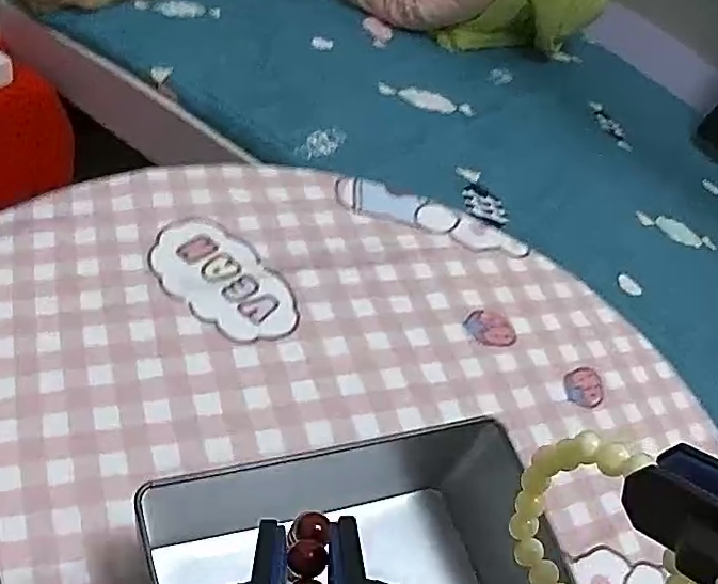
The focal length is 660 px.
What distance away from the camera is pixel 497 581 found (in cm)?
25.8

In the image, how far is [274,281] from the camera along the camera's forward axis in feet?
1.191

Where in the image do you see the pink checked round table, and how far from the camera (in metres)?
[91, 371], 0.295 metres

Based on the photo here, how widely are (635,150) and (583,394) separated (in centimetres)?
105.1

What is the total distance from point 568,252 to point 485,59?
0.604m

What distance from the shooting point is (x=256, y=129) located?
0.936 meters

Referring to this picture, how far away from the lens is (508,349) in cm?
37.5

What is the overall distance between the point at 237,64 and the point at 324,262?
2.587 ft

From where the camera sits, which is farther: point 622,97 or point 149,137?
point 622,97

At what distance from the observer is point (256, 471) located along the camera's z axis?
8.47 inches

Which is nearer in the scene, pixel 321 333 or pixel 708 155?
pixel 321 333

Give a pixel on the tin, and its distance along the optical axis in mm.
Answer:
[475,499], 272 mm

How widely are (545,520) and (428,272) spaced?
0.199 metres

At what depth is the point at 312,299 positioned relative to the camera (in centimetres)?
36.1

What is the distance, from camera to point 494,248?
43.3 centimetres

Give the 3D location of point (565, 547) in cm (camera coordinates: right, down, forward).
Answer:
(10.5, 12.3, 29.7)

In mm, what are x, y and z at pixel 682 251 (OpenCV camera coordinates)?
(561, -83, 1041)

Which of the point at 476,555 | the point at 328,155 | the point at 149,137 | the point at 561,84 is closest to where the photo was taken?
the point at 476,555

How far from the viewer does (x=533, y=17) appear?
4.315 ft
